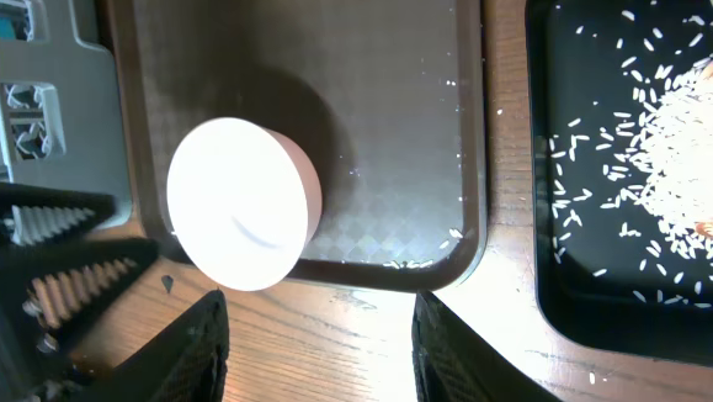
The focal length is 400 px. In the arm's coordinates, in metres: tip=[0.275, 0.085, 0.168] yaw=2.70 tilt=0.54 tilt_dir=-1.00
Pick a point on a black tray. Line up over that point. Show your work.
Black tray: pixel (594, 310)
Where the gripper would land: (445, 196)
Gap right in the image ~ 0.083 m
Gap up in the image ~ -0.055 m
Image right, in the arm's axes = (cos(yaw), sin(yaw)) = (cos(2.70), sin(2.70)) = (-0.904, 0.427)
Image up, in the arm's axes = (-sin(yaw), cos(yaw)) = (-0.427, -0.904)
Move = gap right * image right + gap up * image up = 0.083 * (-0.904, 0.427) + (-0.055) * (-0.427, -0.904) = (-0.052, 0.085) m
Goal = tip + move = (0.275, 0.085) + (-0.052, 0.085) = (0.223, 0.170) m
Length of the move = sqrt((-0.052)**2 + 0.085**2) = 0.100 m
Lined up before moving (within 0.02 m)? 0.100 >= 0.02, so no
